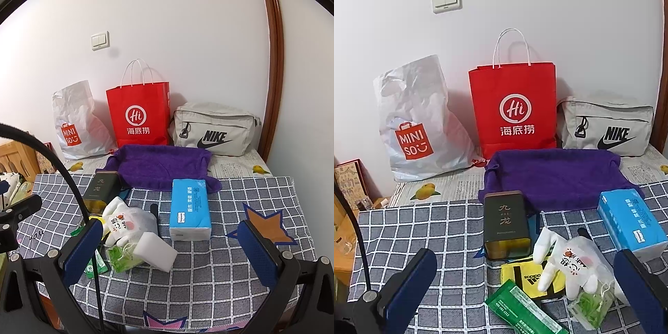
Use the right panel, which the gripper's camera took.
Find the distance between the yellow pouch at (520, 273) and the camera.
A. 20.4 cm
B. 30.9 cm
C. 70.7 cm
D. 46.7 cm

B

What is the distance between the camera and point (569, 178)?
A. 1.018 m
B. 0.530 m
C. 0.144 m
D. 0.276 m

B

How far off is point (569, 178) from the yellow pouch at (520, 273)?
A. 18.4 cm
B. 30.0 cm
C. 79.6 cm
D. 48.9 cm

B

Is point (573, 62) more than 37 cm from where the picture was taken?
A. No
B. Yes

B

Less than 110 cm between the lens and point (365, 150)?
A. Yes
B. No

A

